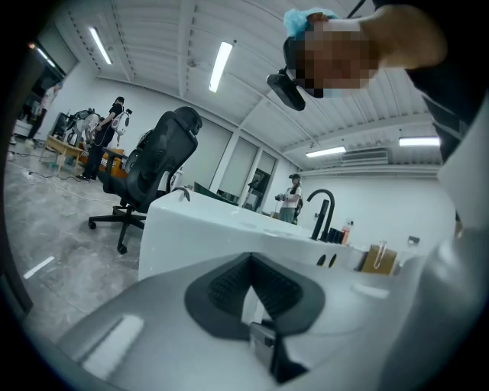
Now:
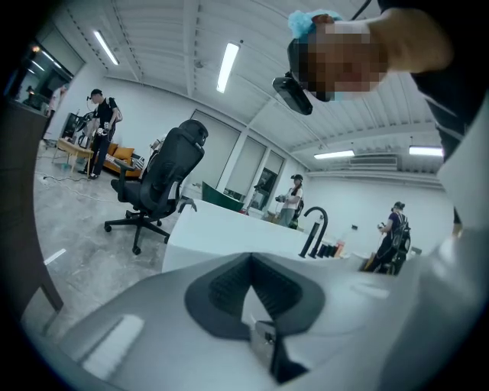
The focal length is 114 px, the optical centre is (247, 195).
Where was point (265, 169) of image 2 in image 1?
[258, 170]
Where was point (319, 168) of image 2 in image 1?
[311, 167]
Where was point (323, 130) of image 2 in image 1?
[314, 129]
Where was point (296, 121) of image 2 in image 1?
[287, 120]
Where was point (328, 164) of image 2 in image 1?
[319, 162]
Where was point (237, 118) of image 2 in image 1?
[228, 119]
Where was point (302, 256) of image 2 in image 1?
[314, 239]
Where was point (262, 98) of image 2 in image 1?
[254, 98]
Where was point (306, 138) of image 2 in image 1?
[298, 137]
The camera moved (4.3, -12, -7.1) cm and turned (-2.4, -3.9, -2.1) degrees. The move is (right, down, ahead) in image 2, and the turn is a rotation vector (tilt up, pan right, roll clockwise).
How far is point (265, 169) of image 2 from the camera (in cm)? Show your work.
Match in image 1: (258, 170)
Lens distortion: small
Without the rotation = (258, 170) rotated by (2.4, 3.9, 2.1) degrees = (267, 165)
Shift in y = 165 − 169 = -4 px, too small to triangulate
Depth by eye ≈ 400.9 cm
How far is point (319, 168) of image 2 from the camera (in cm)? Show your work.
Match in image 1: (311, 167)
Lens distortion: too large to triangulate
Depth by eye ≈ 413.9 cm
